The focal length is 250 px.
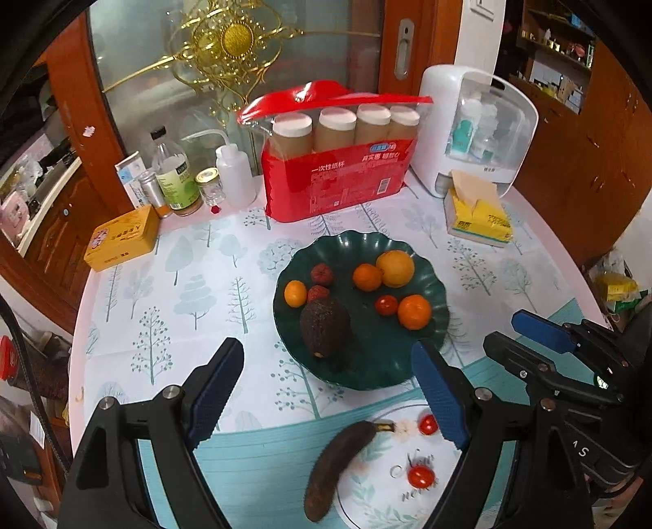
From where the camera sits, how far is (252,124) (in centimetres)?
27.1

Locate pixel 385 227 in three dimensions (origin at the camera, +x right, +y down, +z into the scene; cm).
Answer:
(11.0, -8.8, 43.9)

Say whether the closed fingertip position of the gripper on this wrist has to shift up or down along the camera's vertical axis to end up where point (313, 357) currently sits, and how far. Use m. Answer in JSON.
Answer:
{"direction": "down", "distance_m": 0.063}

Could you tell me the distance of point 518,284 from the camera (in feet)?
1.211

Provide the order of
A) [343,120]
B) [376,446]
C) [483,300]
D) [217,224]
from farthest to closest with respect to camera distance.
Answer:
1. [217,224]
2. [483,300]
3. [343,120]
4. [376,446]

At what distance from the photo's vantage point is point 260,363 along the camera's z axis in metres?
0.303

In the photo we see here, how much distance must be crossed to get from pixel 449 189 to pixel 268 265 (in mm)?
387

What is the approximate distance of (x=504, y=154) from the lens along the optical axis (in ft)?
1.291

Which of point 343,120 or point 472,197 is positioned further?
point 472,197

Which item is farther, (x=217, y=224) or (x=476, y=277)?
(x=217, y=224)

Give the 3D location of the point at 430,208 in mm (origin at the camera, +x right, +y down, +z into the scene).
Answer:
(219, -139, 475)

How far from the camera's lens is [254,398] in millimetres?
276

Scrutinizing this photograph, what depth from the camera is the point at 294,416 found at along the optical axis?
266mm

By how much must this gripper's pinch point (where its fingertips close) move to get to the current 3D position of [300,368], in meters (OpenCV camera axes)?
(-0.030, 0.082, 0.171)

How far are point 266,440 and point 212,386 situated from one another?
0.758 feet

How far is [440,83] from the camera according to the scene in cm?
31.4

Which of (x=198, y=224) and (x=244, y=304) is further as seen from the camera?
(x=198, y=224)

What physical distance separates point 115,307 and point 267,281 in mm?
302

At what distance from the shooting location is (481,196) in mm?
386

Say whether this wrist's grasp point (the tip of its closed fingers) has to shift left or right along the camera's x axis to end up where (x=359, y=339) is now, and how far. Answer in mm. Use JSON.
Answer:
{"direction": "right", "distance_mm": 45}

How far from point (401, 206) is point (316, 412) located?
402mm

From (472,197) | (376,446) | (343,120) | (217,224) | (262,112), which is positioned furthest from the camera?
(217,224)

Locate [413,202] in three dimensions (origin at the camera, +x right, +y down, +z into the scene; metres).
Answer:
(0.185, -0.154, 0.484)

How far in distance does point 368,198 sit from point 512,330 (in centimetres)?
35.9

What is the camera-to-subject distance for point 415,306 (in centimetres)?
30.6

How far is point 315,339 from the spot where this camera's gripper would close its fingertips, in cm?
14.8

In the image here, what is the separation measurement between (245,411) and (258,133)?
355mm
